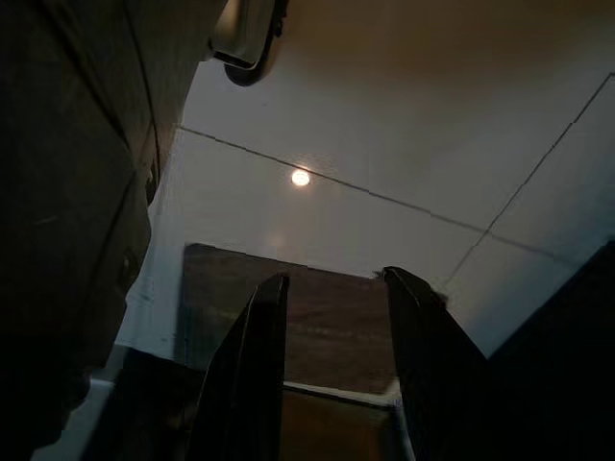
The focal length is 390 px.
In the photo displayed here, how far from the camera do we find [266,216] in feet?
2.23

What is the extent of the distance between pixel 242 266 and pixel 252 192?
16.7cm

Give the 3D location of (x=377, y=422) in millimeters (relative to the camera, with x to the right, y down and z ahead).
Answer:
(182, 521, 1015)

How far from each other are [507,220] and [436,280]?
17.2 cm

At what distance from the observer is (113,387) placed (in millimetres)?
837

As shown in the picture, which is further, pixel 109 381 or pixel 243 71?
pixel 109 381

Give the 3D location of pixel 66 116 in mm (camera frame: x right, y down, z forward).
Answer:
(-72, -32, 117)

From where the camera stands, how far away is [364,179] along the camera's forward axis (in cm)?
63.2

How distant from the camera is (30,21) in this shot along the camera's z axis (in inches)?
4.05

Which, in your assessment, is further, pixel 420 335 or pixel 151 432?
pixel 151 432

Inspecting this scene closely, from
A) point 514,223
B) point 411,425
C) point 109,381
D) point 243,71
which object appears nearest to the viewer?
point 411,425

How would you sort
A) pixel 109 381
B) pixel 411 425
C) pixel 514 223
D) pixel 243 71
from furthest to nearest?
pixel 109 381
pixel 514 223
pixel 243 71
pixel 411 425

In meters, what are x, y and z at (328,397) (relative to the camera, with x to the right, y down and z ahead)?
(0.051, 0.432, 0.964)

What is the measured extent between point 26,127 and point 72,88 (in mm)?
20

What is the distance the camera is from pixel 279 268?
743mm

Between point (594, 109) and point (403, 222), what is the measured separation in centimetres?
31.9

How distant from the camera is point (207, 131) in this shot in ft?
1.93

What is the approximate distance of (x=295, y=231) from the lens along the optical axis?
2.280ft

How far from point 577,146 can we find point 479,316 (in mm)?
385

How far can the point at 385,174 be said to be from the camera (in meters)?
0.63

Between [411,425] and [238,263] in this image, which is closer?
[411,425]

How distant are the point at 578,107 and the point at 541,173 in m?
0.11

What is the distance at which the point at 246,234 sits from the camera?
0.70m
